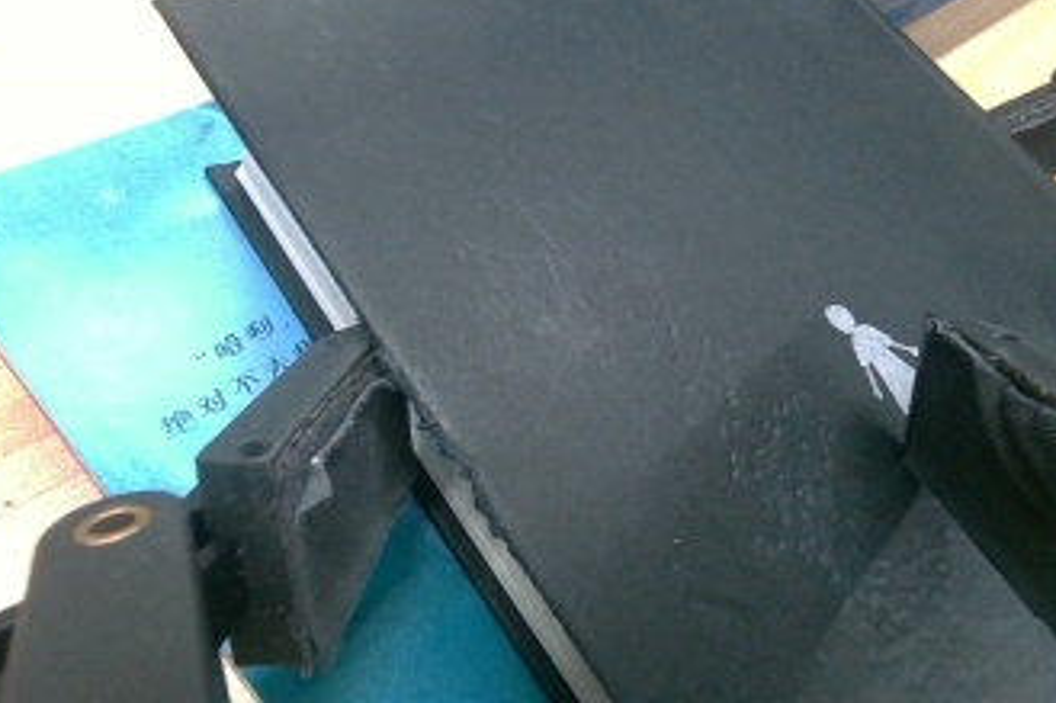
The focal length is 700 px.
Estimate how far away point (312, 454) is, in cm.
6.8
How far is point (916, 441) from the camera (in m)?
0.089
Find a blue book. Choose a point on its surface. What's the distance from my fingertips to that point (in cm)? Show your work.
Where the fingertips would meet: at (648, 357), depth ≈ 11.2 cm
Blue book: at (101, 332), depth ≈ 11.0 cm
Forward = object depth − fingertip depth = 11.0 − 11.2 = -0.2 cm
Right of the fingertips ≈ -8.7 cm
Down from the fingertips ≈ -0.4 cm
Straight-line distance = √(forward² + right² + down²) = √((-0.2)² + (-8.7)² + (-0.4)²) = 8.7 cm
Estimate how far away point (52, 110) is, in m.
0.165
